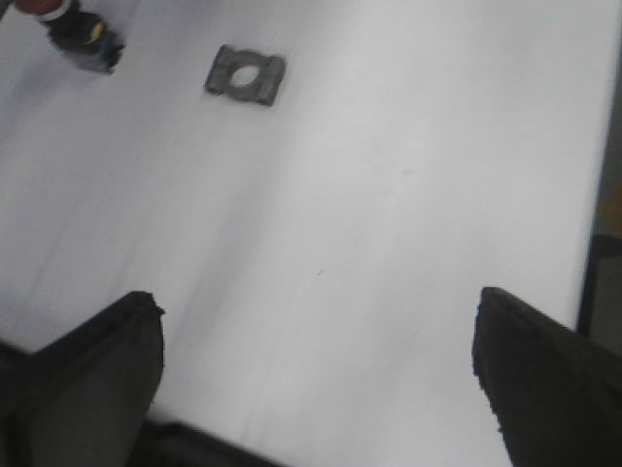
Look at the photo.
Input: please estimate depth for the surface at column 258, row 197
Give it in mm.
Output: Its depth is about 324 mm.
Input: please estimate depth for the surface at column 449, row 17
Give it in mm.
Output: Its depth is about 345 mm.
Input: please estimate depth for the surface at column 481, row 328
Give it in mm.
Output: Its depth is about 104 mm.
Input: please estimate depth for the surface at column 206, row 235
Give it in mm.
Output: Its depth is about 322 mm.
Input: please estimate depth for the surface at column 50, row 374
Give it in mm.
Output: Its depth is about 70 mm.
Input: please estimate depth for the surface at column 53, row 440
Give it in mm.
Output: Its depth is about 68 mm.
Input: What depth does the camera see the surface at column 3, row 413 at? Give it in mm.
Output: 60 mm or so.
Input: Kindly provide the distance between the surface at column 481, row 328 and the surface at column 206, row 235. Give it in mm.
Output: approx 243 mm
